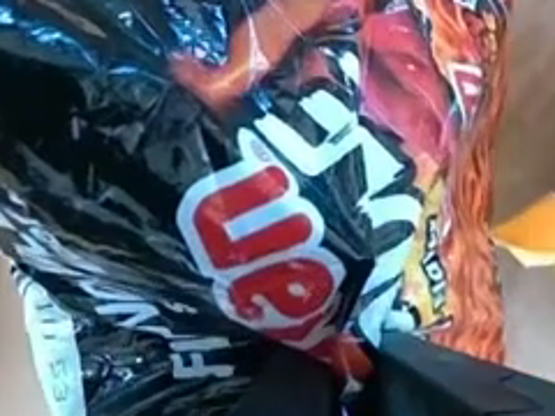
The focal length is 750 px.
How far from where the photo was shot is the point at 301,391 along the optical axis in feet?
0.270

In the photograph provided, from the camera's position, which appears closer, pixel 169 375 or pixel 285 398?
pixel 285 398

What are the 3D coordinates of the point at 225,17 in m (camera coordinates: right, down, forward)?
(-0.006, -0.023, 0.092)

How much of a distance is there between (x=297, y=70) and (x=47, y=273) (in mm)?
42

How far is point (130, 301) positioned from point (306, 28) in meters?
0.042

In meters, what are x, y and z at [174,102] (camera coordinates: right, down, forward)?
(-0.012, -0.012, 0.086)

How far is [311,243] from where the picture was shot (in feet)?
0.300

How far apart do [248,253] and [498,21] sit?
5.5 cm

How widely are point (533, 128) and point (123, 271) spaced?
0.116 m

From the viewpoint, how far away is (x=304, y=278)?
0.304ft

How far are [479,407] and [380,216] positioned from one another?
35 millimetres

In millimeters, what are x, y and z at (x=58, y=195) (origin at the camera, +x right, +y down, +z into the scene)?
(-26, -2, 91)

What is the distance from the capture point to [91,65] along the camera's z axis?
0.276ft

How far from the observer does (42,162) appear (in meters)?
0.089

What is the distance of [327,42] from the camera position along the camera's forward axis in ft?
0.311

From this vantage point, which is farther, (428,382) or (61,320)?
(61,320)

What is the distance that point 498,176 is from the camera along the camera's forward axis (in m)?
0.179

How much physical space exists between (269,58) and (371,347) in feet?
0.124

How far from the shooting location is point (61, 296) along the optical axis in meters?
0.102

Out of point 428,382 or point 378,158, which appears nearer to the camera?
point 428,382

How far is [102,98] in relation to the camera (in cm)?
8.5
